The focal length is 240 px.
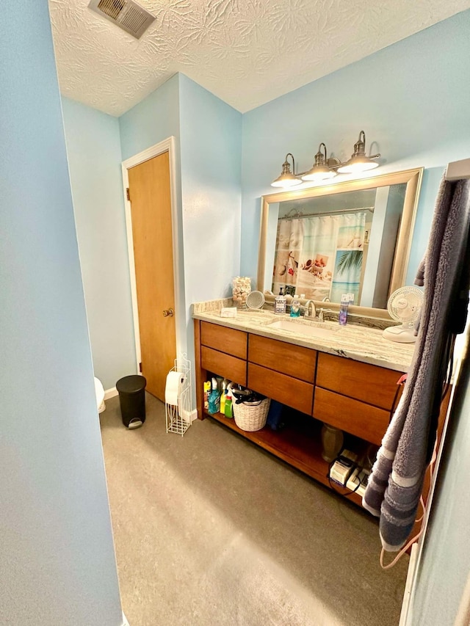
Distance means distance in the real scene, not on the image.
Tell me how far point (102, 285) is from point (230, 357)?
4.43ft

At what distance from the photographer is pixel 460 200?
44cm

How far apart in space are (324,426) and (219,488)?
2.43ft

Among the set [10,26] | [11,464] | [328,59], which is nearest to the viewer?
[10,26]

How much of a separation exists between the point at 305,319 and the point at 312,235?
62 centimetres

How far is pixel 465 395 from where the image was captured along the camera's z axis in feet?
1.64

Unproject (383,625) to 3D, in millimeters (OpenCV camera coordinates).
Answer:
(561, 1180, 916)

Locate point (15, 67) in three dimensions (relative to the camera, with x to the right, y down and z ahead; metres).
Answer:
(-0.41, -0.45, 0.45)

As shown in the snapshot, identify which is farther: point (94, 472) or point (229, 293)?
point (229, 293)

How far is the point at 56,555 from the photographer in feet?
2.15

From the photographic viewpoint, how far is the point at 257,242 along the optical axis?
2.09 metres

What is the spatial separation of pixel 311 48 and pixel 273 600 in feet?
8.89

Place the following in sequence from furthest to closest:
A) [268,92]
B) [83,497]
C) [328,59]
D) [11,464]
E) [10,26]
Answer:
[268,92] > [328,59] > [83,497] > [11,464] > [10,26]

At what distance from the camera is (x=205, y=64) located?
148 cm

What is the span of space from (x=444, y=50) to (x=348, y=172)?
63 cm

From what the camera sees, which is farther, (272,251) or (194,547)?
(272,251)

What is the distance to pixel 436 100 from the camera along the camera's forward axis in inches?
49.9

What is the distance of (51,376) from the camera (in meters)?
0.58

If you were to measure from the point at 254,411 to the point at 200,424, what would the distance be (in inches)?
22.0

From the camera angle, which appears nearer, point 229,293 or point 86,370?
point 86,370

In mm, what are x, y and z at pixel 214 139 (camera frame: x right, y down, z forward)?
(-155, -1334, 1859)

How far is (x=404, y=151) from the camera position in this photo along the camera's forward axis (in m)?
1.40

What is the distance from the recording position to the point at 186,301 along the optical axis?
1859 mm
